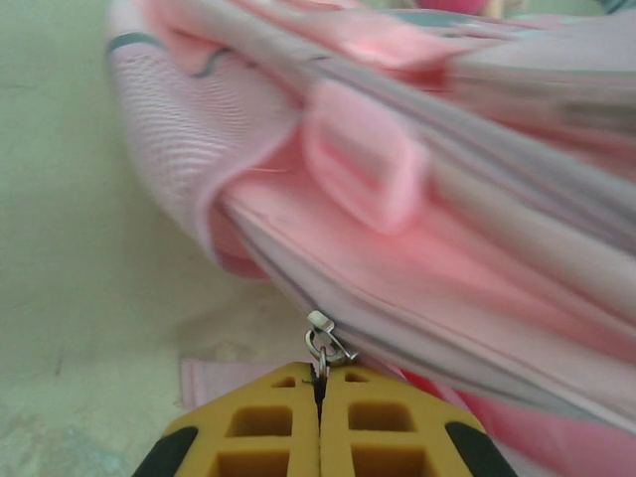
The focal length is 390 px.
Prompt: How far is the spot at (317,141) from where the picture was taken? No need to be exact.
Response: 9cm

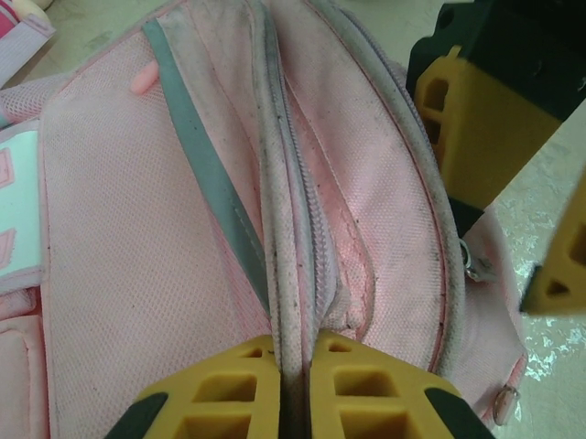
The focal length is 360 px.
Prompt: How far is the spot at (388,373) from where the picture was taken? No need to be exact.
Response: 7cm

